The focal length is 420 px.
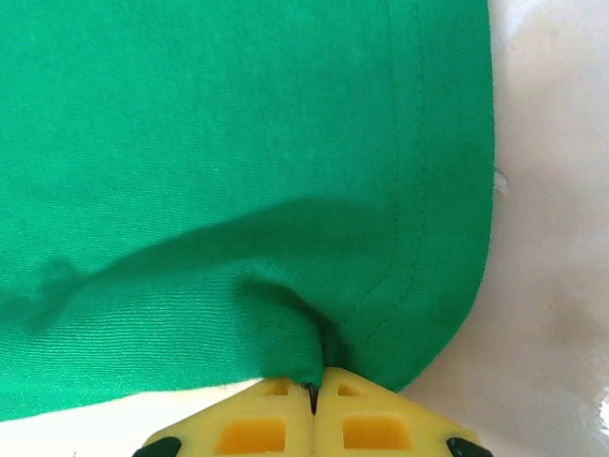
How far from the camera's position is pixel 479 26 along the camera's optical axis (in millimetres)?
84

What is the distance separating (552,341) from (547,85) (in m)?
0.051

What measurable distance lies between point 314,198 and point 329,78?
2.7 cm

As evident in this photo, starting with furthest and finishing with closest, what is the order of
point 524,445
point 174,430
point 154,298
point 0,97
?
point 0,97 → point 154,298 → point 524,445 → point 174,430

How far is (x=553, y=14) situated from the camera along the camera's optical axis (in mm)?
79

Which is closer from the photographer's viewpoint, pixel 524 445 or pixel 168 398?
pixel 524 445

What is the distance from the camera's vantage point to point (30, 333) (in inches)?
4.98

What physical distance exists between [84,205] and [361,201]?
85mm

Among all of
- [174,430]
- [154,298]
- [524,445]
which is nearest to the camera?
[174,430]

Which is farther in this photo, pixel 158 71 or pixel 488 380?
pixel 158 71

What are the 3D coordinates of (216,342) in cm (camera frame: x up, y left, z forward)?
(-2.8, 2.2, 10.3)

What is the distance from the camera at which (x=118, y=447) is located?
131mm

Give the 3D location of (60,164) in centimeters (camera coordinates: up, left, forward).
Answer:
(1.9, 7.4, 12.9)

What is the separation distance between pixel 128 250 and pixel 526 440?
4.40 inches

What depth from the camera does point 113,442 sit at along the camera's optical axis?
13.2 cm

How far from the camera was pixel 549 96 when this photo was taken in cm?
8.0

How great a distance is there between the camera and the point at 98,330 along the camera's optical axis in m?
0.115

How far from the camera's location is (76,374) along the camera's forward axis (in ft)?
0.399

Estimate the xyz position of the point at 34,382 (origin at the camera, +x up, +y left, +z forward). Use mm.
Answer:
(-48, 83, 130)

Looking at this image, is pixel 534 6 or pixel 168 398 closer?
pixel 534 6

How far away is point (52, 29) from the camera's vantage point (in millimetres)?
126

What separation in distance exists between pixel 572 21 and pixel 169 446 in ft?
0.332

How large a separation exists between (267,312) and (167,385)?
3.9 cm
